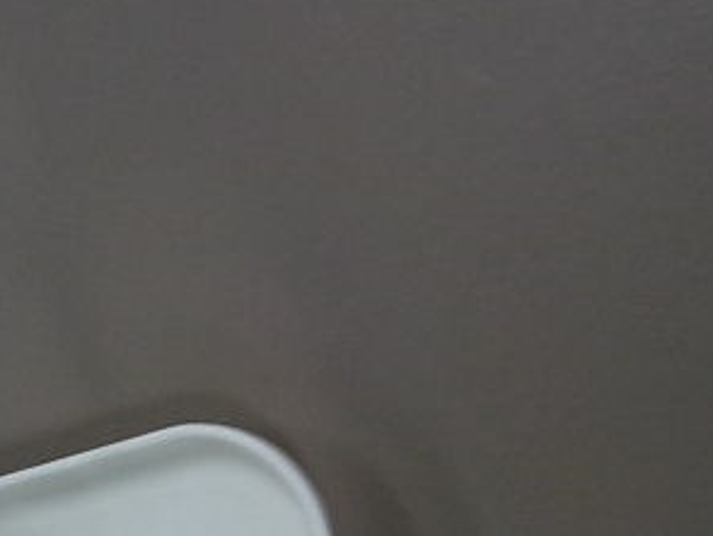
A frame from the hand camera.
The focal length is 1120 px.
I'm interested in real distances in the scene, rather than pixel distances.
straight-line distance the spot at pixel 622,73 to the spot at pixel 419,488: 0.11 m
straight-line distance the spot at pixel 13,445 to the spot at pixel 368,327: 0.11 m
straight-line distance the spot at pixel 189,131 to the spot at pixel 641,467: 0.14 m
farther of the spot at pixel 641,467 and the spot at pixel 13,445: The spot at pixel 13,445
